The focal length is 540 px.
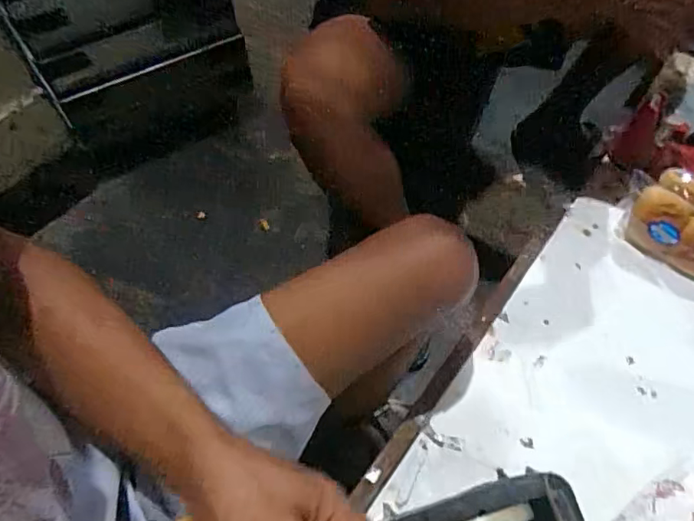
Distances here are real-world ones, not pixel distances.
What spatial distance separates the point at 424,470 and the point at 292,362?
21.5 cm

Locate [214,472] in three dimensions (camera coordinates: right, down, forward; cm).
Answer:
(-7.7, 12.3, 32.8)

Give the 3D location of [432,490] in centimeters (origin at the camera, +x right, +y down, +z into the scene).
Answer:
(8.7, 23.2, 55.1)

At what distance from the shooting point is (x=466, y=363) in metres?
0.614

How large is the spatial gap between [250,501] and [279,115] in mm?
445

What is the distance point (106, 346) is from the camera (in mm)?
379

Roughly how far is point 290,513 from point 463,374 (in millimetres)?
329

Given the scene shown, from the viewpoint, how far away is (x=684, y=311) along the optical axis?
63.9 cm

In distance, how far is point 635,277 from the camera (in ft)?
2.177

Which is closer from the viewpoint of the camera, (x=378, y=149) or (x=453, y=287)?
(x=453, y=287)

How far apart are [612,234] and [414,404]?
35.1cm

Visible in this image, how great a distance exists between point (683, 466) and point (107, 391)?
1.807ft

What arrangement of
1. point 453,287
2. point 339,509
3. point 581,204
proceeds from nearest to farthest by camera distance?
point 339,509 → point 453,287 → point 581,204

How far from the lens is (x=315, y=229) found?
737 millimetres

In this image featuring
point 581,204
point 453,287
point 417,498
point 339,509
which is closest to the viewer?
point 339,509

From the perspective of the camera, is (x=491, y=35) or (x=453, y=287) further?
(x=491, y=35)

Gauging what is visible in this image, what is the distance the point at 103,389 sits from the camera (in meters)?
0.369

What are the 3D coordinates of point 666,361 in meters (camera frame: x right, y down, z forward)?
(0.375, 0.118, 0.612)

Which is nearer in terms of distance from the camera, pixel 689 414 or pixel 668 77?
pixel 689 414

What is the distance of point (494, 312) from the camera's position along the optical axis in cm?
63.7

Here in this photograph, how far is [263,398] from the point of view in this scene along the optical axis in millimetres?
457

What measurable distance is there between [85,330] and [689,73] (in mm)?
925

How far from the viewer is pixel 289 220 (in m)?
0.735
